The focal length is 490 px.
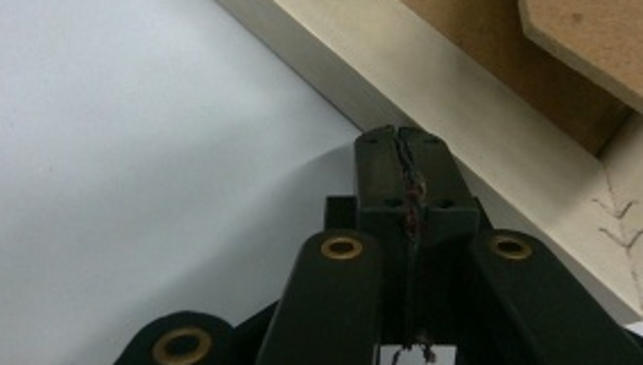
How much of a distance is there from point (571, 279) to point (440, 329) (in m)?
0.025

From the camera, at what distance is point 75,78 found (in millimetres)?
125

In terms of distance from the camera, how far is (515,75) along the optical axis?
0.500 ft

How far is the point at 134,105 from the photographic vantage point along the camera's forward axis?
0.406 ft

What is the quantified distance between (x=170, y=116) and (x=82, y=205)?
0.094 ft

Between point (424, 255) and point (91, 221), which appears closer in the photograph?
point (424, 255)

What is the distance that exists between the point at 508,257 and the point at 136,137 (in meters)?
0.090

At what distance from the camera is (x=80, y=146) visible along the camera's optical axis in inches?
4.66

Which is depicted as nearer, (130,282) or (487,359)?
(487,359)

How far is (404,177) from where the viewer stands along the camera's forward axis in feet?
0.287

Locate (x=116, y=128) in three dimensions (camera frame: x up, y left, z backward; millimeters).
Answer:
(13, 49, -121)

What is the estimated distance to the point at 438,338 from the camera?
0.273ft

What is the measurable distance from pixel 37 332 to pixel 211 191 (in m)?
0.044

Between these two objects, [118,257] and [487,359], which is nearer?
[487,359]

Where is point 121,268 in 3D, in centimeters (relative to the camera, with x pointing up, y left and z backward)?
(-1.8, 4.2, -10.7)

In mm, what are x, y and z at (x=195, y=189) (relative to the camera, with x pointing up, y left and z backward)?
(-1, 29, -117)

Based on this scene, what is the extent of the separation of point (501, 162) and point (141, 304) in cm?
8.4

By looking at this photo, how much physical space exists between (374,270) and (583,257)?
0.073m

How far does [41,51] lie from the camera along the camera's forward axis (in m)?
0.127

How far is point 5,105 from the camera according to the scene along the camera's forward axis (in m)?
0.120

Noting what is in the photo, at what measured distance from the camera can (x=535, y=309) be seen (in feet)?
0.196
